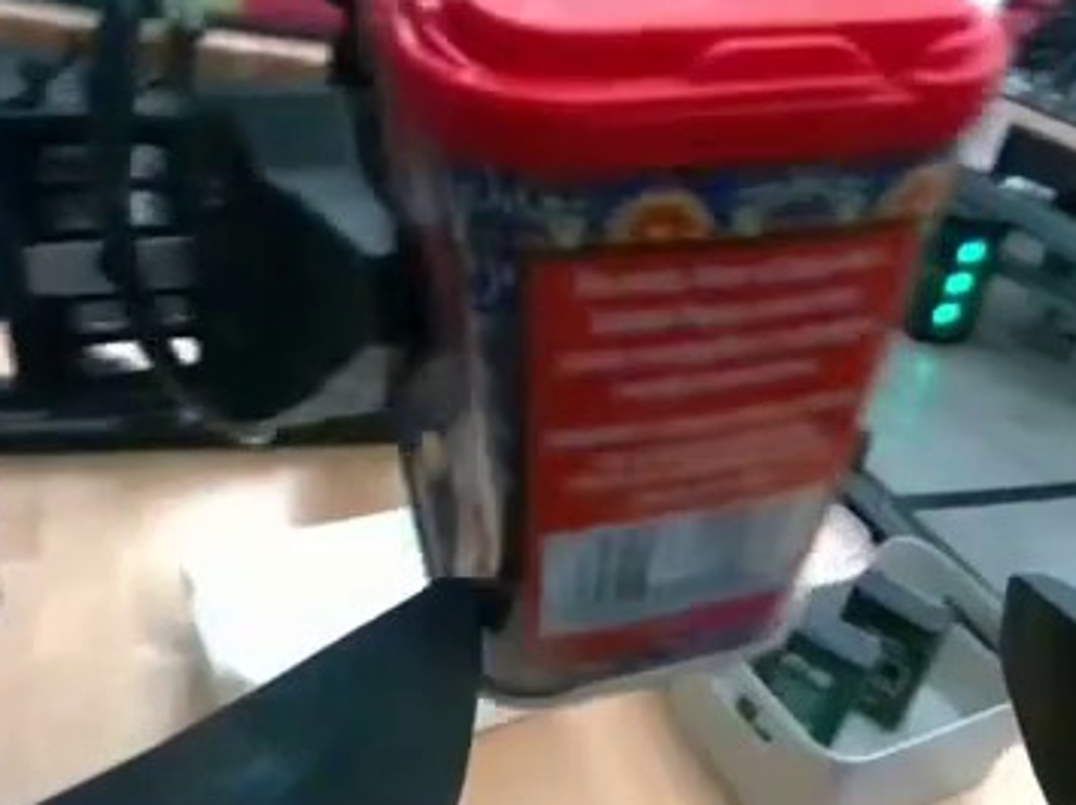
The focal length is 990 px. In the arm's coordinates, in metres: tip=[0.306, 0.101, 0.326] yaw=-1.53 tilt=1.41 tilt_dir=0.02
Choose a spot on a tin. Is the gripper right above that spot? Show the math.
Tin: at (661, 290)
Where the gripper would land: (732, 632)
Offset right in the image: about -0.016 m
Offset up in the image: about -0.002 m
Image right, in the arm's axes = (cos(yaw), sin(yaw)) = (cos(-1.53), sin(-1.53)) = (0.041, -0.999)
Image up, in the arm's axes = (-sin(yaw), cos(yaw)) = (0.999, 0.041)
Move = offset right * image right + offset up * image up = -0.016 * (0.041, -0.999) + (-0.002) * (0.999, 0.041) = (-0.003, 0.016) m
Goal = tip + move = (0.306, 0.101) + (-0.003, 0.016) = (0.303, 0.117) m
Length of the move = sqrt((-0.003)^2 + 0.016^2) = 0.016 m
Lined up (within 0.02 m)? 0.016 < 0.02, so yes
